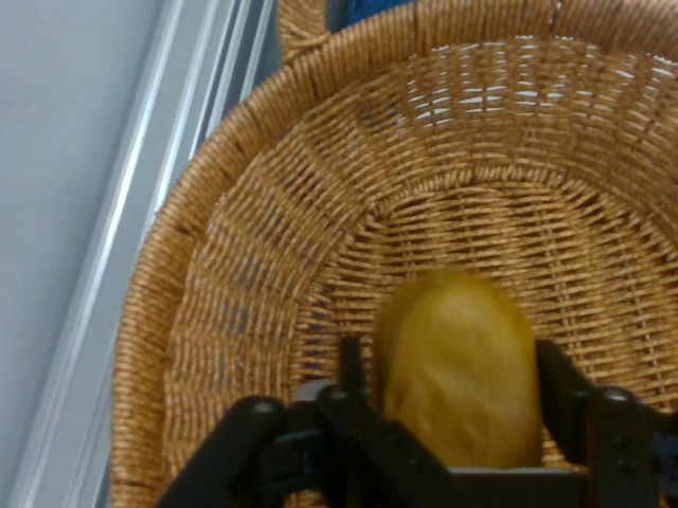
(1) In this image, is the spot at pixel x=541, y=78 over 100 mm away from the camera?
(A) Yes (B) No
Solution: (A) Yes
(2) How far off is the spot at pixel x=328, y=339 from whoever took this picture?
(A) 580 mm (B) 282 mm
Solution: (B) 282 mm
(3) At what distance from the camera does the spot at pixel x=90, y=386 appear?
(A) 399 mm (B) 795 mm (C) 200 mm
Solution: (A) 399 mm
